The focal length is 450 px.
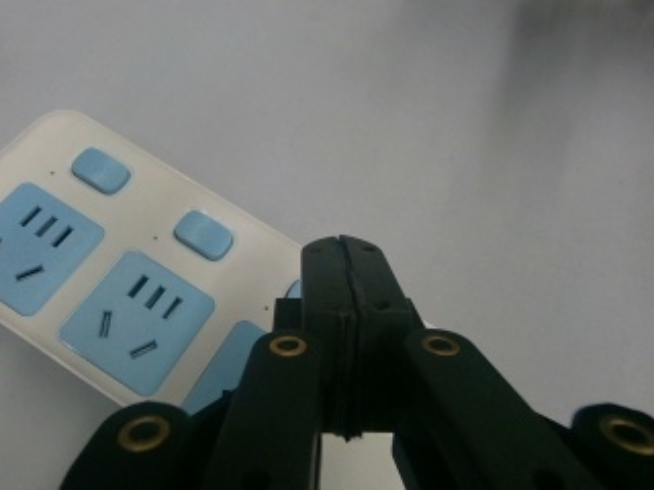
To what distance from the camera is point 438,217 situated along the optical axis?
20.1cm

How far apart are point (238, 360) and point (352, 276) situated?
0.061 m

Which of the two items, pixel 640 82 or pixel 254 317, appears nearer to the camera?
pixel 254 317

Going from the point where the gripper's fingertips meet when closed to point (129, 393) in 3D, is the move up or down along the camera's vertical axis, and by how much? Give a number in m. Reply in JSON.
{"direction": "down", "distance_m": 0.035}

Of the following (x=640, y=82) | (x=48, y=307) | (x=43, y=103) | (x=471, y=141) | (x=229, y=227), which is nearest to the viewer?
(x=48, y=307)

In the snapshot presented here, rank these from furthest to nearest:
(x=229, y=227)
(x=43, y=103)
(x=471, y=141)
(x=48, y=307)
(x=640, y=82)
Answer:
(x=640, y=82) > (x=471, y=141) > (x=43, y=103) > (x=229, y=227) > (x=48, y=307)

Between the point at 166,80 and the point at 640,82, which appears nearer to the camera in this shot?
the point at 166,80

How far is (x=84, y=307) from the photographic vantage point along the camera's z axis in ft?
0.421

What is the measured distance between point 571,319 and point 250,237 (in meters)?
0.140

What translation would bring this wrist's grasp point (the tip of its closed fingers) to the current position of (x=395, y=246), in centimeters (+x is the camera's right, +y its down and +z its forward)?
(2.7, -0.7, 7.7)

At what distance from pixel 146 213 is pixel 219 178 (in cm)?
4.8

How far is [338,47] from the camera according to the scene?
231 mm

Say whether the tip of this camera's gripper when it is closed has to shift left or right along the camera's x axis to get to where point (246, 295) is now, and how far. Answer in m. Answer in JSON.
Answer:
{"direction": "left", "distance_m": 0.027}

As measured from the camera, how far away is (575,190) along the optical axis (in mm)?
222

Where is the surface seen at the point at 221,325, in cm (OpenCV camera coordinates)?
(-3.2, 2.5, 13.4)

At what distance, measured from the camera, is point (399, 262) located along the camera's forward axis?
188 mm

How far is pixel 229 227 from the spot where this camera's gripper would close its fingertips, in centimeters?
5.1

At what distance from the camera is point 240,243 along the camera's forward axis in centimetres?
14.7

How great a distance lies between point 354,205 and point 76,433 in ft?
0.443

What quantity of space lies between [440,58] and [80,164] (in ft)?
0.618

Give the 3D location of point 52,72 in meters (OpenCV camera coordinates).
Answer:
(-0.125, -0.079, 0.193)

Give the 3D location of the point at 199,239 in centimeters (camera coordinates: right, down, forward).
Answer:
(-4.2, -0.2, 14.3)

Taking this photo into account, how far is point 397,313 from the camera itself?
7.7cm

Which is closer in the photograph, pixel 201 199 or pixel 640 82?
pixel 201 199

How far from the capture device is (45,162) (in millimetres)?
144

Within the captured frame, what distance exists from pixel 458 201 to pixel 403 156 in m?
0.033

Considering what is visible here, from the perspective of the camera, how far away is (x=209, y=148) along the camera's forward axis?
192 mm
